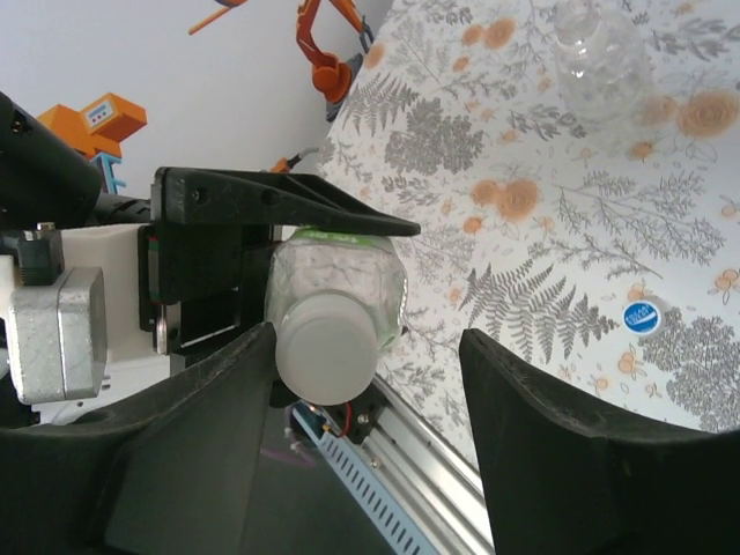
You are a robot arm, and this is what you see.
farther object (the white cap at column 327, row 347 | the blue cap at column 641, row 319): the blue cap
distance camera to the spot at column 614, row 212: 412 mm
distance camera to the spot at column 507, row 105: 516 mm
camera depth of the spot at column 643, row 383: 368 mm
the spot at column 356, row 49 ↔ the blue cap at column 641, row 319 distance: 636 mm
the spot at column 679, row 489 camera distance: 48 mm
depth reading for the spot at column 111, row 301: 191 mm
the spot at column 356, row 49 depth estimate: 773 mm
